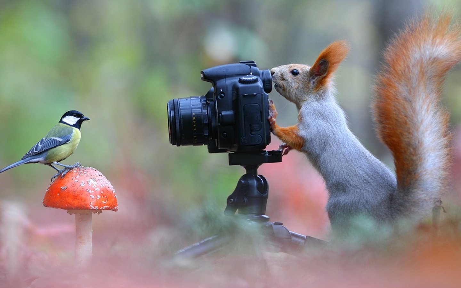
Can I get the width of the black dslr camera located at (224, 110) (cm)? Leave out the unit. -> 13.3
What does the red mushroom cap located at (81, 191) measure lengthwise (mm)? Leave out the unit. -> 70
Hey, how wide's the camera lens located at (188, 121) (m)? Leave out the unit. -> 0.055
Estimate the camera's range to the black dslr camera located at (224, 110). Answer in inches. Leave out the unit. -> 31.2
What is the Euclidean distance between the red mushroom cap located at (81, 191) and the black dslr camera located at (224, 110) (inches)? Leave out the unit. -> 7.8
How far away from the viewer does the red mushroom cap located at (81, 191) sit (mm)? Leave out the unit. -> 690
